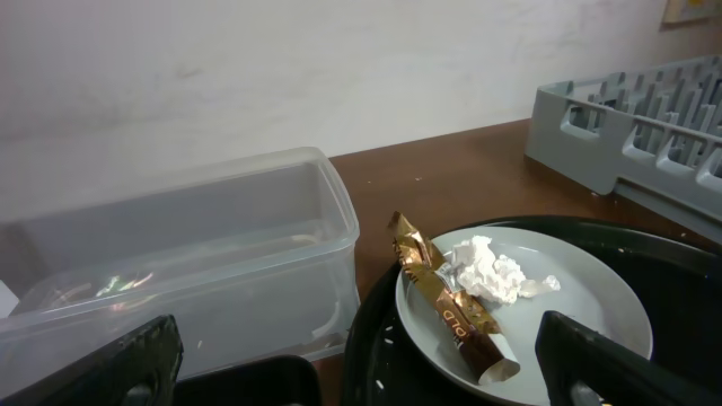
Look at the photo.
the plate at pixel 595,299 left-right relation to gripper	right
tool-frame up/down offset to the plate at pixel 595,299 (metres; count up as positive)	-0.137
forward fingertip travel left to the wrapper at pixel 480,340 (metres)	0.121
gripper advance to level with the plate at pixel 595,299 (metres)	0.172
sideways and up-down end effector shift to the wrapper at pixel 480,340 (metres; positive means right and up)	(+0.085, -0.130)
